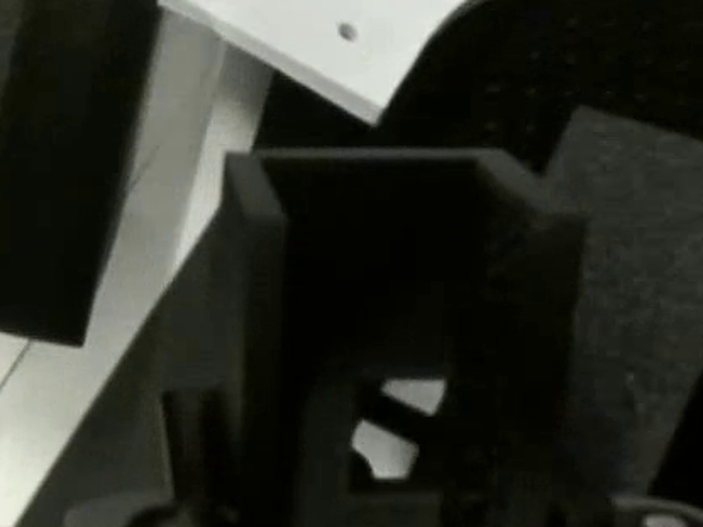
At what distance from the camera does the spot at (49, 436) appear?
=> 21.4cm
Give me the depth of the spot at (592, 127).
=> 19.6cm
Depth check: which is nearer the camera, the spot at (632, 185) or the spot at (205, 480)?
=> the spot at (205, 480)
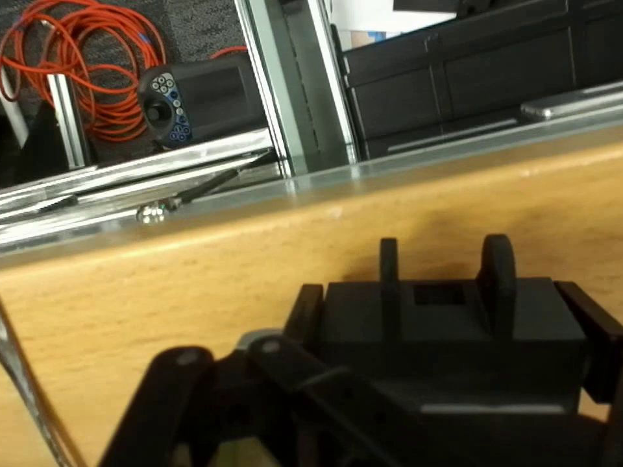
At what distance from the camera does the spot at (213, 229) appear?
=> 18.2cm
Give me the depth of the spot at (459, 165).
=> 17.3cm
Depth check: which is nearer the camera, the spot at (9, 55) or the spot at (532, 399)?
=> the spot at (532, 399)
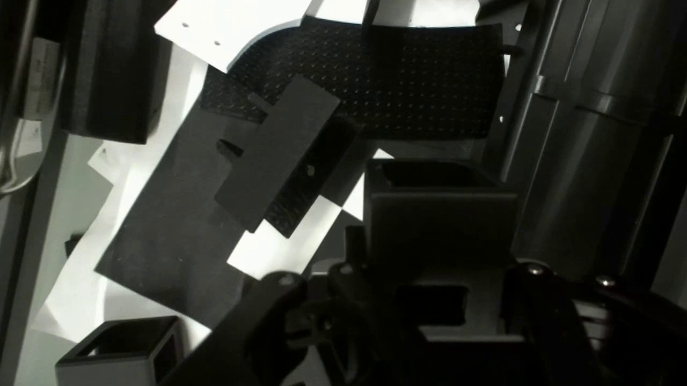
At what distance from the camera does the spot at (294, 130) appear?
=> 18.9cm
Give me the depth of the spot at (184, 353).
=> 23.9cm
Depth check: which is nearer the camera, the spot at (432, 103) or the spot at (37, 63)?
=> the spot at (37, 63)
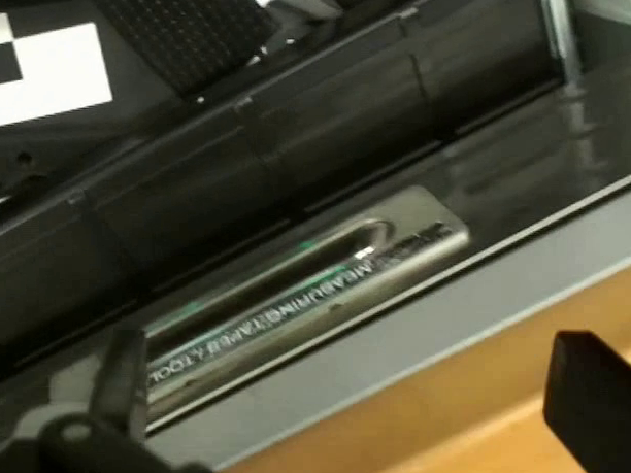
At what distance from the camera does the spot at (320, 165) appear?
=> 41.4cm
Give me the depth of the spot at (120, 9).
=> 38.1cm
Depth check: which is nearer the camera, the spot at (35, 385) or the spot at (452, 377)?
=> the spot at (452, 377)
